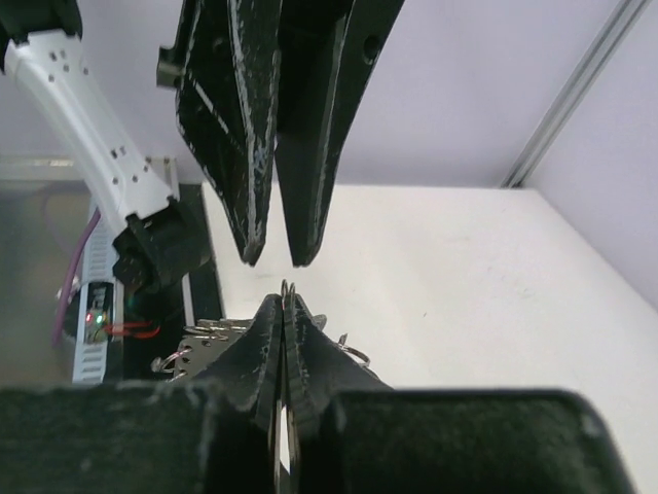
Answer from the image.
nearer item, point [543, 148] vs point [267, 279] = point [267, 279]
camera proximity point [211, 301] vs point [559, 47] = point [211, 301]
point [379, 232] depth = 28.8 inches
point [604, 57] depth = 32.3 inches
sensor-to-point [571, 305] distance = 28.5 inches
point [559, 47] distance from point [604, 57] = 3.4 inches
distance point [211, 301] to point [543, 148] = 29.6 inches
